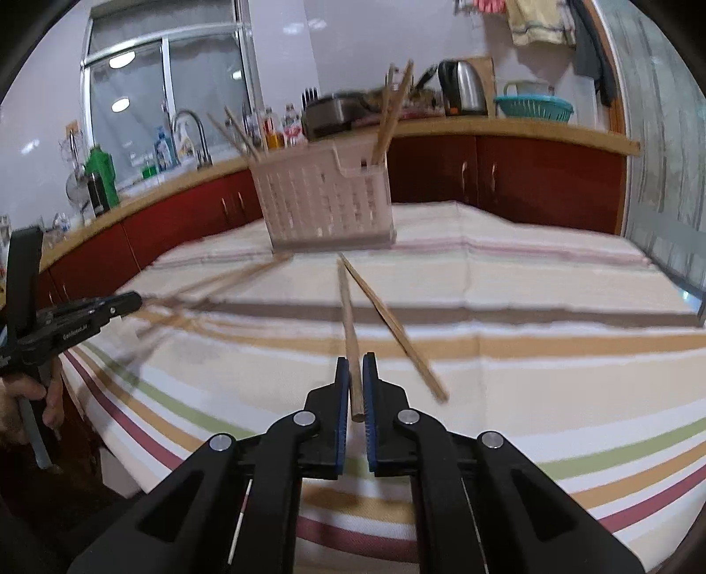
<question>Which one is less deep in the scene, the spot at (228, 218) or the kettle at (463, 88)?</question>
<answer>the kettle at (463, 88)</answer>
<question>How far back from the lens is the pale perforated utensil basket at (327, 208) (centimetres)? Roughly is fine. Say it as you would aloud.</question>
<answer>thirty-three centimetres</answer>
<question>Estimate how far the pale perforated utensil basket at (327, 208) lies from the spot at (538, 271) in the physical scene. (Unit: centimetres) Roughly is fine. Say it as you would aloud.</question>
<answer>twenty-six centimetres</answer>
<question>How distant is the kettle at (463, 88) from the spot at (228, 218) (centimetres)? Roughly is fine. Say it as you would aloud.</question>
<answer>ninety centimetres</answer>
